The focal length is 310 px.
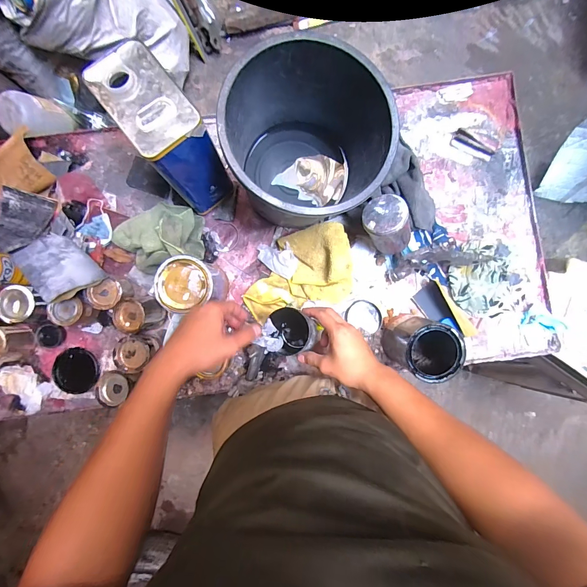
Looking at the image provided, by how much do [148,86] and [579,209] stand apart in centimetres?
178.8

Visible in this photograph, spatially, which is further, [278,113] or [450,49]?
[450,49]

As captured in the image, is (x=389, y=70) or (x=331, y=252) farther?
(x=389, y=70)

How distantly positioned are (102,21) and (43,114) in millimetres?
390

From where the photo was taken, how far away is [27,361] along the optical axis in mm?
691

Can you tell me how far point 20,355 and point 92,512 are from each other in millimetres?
554

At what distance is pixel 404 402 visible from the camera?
0.415 meters

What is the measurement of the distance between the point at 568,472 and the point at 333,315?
1.543 m

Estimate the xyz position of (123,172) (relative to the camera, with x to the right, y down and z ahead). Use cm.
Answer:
(-38.7, -27.6, 70.8)

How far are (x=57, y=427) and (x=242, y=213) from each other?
1639 mm

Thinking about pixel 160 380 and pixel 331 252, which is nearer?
pixel 160 380

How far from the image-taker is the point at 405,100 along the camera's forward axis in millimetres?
711

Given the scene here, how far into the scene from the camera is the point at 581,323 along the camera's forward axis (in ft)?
3.148

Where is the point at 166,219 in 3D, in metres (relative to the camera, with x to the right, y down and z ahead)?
(-0.261, -0.153, 0.640)

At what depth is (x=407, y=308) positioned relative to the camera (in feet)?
2.252

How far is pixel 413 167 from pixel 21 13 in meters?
1.256

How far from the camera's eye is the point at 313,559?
19.7cm

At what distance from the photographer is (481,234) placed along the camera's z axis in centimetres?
68.8

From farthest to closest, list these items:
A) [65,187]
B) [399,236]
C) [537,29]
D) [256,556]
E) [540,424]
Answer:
[537,29] > [540,424] > [65,187] > [399,236] > [256,556]

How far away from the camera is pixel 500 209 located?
693 millimetres

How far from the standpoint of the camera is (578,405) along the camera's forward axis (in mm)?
1356

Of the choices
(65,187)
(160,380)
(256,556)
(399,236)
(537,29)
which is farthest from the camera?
(537,29)

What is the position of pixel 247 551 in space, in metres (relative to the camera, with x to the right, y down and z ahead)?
(-0.031, 0.172, 0.208)
